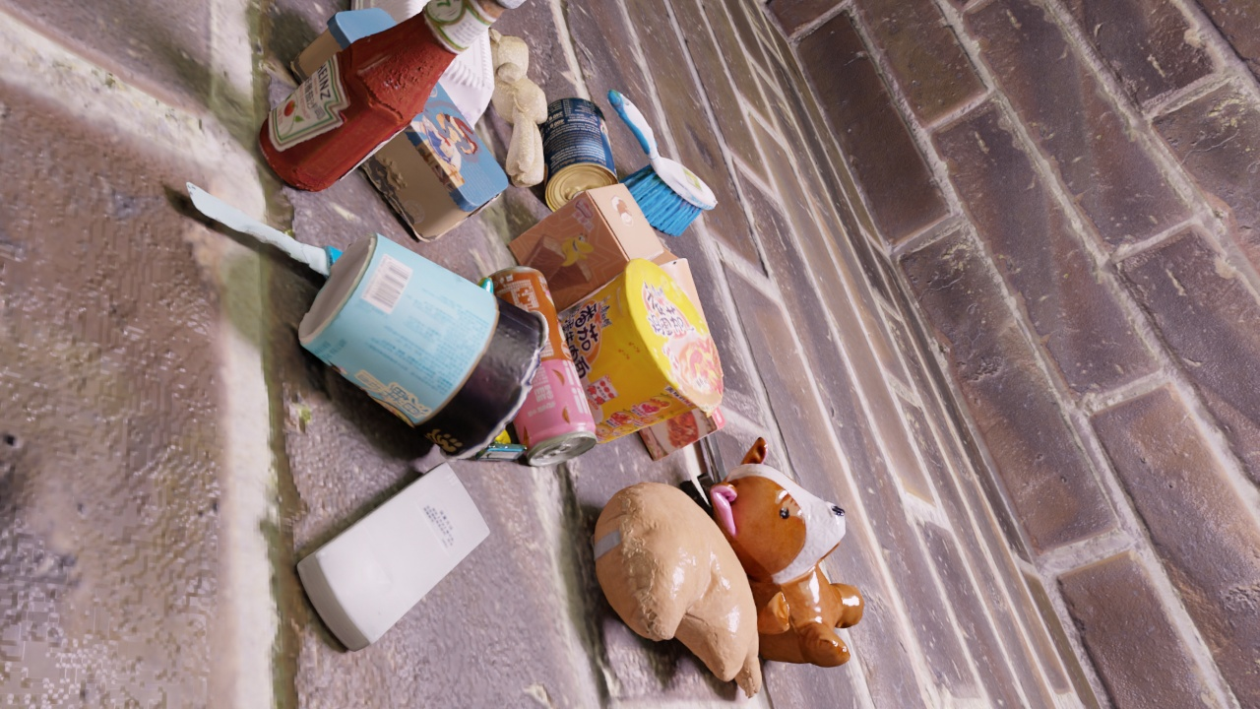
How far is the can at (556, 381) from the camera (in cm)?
68.7
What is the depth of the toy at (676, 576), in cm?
71.5
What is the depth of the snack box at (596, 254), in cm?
82.5
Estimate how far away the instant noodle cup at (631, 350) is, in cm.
75.9
